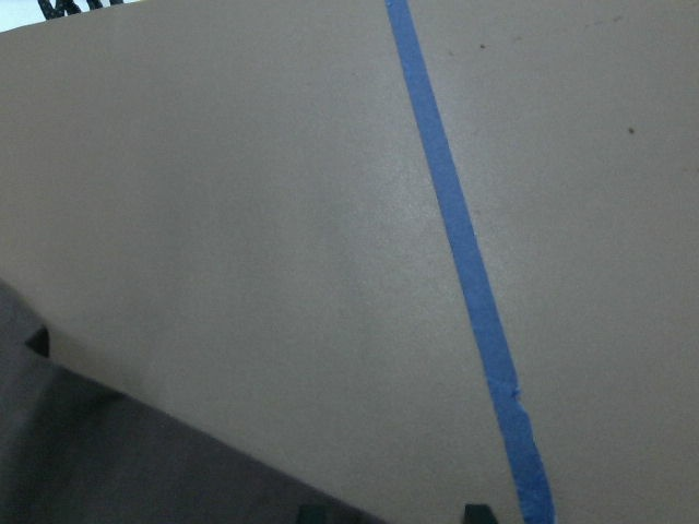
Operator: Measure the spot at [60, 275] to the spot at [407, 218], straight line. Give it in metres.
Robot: approximately 0.140 m
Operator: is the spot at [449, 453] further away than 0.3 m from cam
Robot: no
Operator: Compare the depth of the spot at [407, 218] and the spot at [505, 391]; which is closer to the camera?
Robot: the spot at [505, 391]
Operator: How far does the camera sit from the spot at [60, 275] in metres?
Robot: approximately 0.201 m
